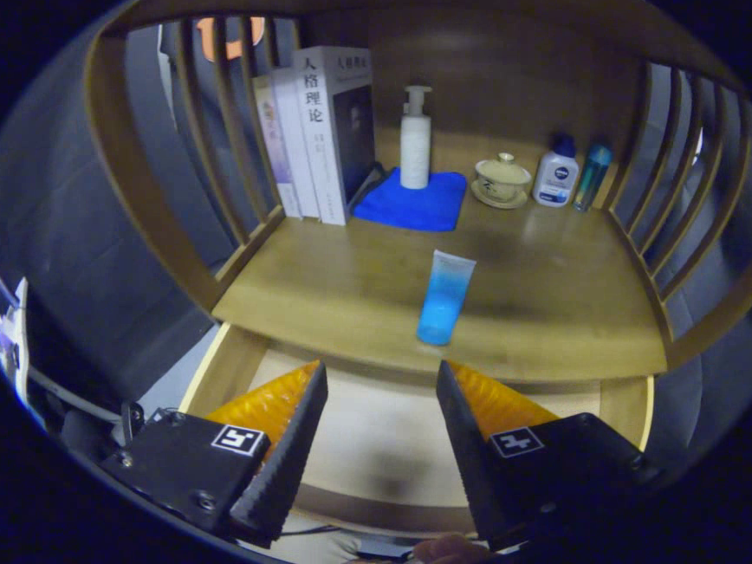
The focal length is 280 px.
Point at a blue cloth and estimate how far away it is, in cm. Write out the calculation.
Position in the image: (418, 210)
Opposite edges: (364, 195), (461, 203)
Apparent size = sqrt((461 - 364)^2 + (203 - 195)^2) = 97 px
Actual size ≈ 13.4 cm
Distance = focal length * actual size / apparent size = 280 * 13.4 / 97 = 38.7 cm
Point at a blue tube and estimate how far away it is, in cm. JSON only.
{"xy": [434, 333], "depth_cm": 22.2}
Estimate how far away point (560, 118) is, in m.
0.30
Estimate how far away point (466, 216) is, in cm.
37.6
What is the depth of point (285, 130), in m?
0.27
